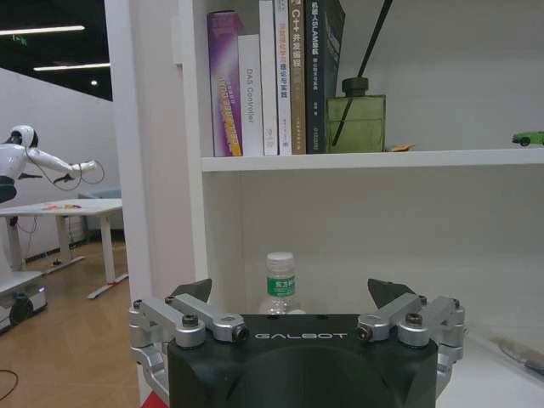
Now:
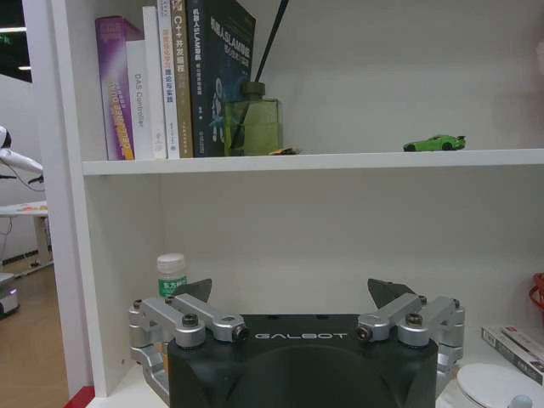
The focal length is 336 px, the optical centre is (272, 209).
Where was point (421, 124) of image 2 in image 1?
[513, 121]
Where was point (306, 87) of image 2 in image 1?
[394, 83]
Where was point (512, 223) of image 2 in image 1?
out of view
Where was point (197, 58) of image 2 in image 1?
[314, 52]
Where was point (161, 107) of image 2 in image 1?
[274, 102]
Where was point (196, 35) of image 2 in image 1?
[314, 29]
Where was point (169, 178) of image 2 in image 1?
[250, 176]
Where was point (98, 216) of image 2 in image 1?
[209, 213]
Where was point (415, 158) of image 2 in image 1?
out of view
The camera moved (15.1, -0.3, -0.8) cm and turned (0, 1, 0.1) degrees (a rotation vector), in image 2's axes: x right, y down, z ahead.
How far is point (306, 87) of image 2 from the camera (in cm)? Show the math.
Match in image 1: (394, 83)
Lens distortion: small
With the camera's turn undone = (394, 83) rotated by (0, -1, -0.1) degrees = (387, 84)
Disparity in x = 387 - 306 = 81 px
Pixels from centre = 387 - 272 = 115 px
Depth = (focal length * move right - pixels from centre * move ahead) / disparity = (336 * 15.1 - 115 * (-0.8)) / 81 = (5073.6 - (-92)) / 81 = 5165.6 / 81 = 63.8 cm
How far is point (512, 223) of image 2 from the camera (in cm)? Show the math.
Match in image 1: out of view, so can't triangulate
Depth ≈ 62.7 cm
